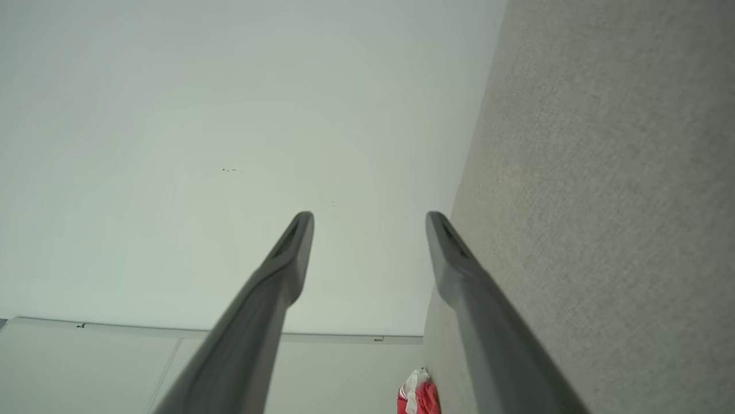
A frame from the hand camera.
Is the spot at 600,211 in excess of 400 mm from the lens? Return a boolean. -> False
Depth reading at the spot at 436,102? (in millimetres) -> About 576 mm from the camera.
Compare the depth of the spot at 509,322 and the spot at 375,346. Which is farther? -> The spot at 375,346, by depth.
Tell me the distance from the viewpoint to the spot at 217,217. (in millimetres) -> Roughly 802 mm.
How far into the scene is the spot at 368,279, counting from the camera? (in millimetres) -> Estimated at 926 mm.
Is it more than 500 mm from the camera to the spot at 528,88? Return a boolean. -> False
Distance, the spot at 217,217 to the spot at 436,102? (in millimetres) -> Around 666 mm.
